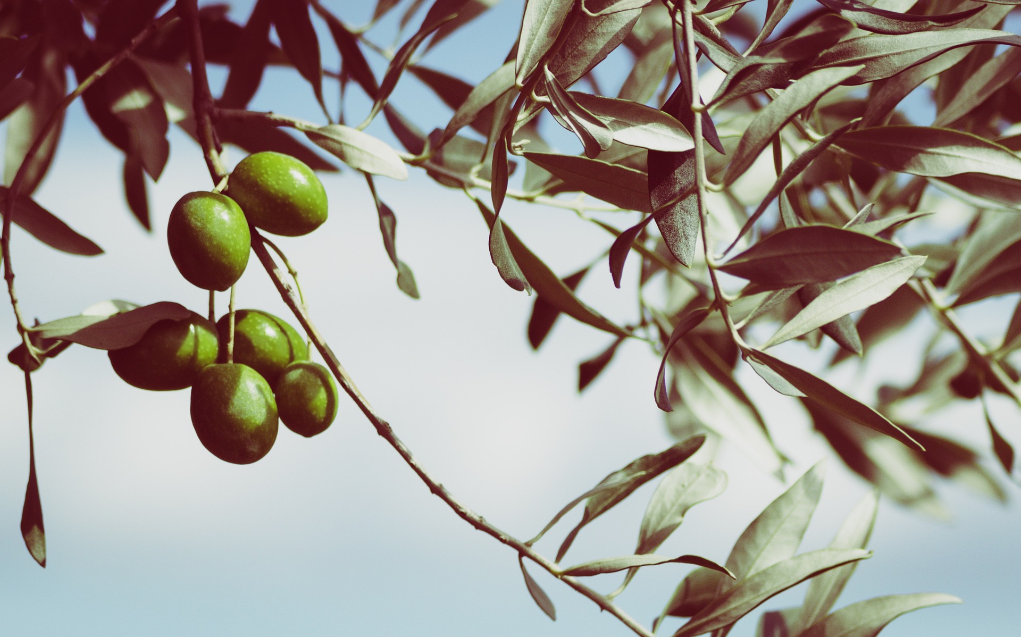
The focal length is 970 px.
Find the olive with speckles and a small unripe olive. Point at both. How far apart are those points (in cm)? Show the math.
Olive with speckles: pixel (208, 240), depth ≈ 21.7 cm
Small unripe olive: pixel (168, 354), depth ≈ 23.3 cm
Difference in the image plane ≈ 3.0 cm
Depth difference = 23.3 - 21.7 = 1.6 cm
Distance = √(difference in the image plane² + depth difference²) = √(3.0² + 1.6²) = 3.4 cm
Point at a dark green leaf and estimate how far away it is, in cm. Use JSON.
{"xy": [32, 500], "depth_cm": 24.3}
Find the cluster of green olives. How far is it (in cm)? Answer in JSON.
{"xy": [256, 333], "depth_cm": 24.9}
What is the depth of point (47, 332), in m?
0.230
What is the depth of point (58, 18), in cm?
33.4
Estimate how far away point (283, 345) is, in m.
0.253
